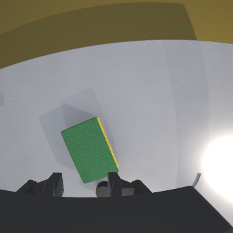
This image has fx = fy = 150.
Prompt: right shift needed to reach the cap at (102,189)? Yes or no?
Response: yes

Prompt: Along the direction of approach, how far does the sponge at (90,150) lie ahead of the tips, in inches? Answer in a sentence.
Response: The gripper's remaining advance to be level with the sponge at (90,150) is 3.9 in.

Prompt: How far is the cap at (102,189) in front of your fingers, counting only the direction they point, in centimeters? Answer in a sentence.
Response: In the pointing direction, the distance still to close between the jaws and the cap at (102,189) is 10.1 cm.

